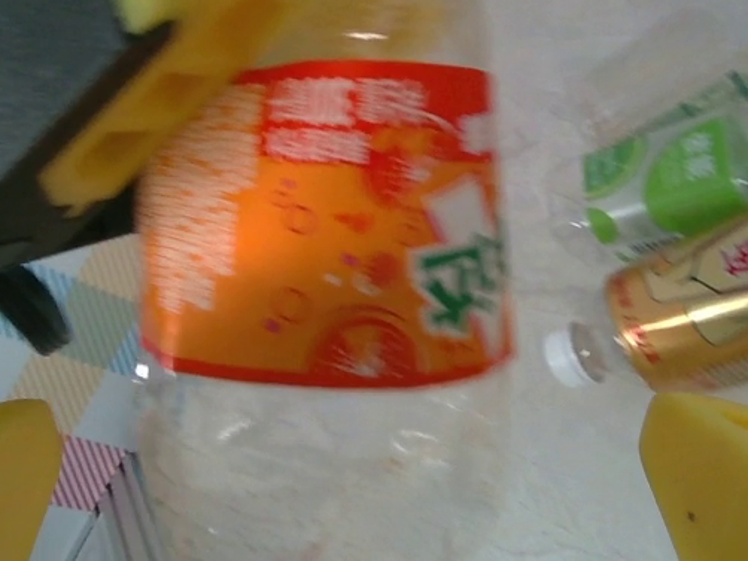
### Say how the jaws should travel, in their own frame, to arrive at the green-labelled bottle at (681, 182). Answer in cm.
Shift 16.6 centimetres right, 4.3 centimetres down and 19.4 centimetres forward.

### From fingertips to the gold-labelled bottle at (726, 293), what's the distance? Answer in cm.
Around 21.5 centimetres to the gold-labelled bottle at (726, 293).

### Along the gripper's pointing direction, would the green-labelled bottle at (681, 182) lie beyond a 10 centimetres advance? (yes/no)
yes

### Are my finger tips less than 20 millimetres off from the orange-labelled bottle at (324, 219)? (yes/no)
no

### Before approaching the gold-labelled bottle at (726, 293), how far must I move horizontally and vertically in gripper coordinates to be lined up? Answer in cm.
The in-plane displacement from the gripper axis to the gold-labelled bottle at (726, 293) amounts to 15.7 centimetres right and 6.5 centimetres down.

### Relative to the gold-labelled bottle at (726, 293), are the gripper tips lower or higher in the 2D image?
In the 2D image, the gripper tips appear lower than the gold-labelled bottle at (726, 293).

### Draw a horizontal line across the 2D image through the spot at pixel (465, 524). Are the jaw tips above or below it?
In the 2D image, the jaw tips are above the spot at pixel (465, 524).

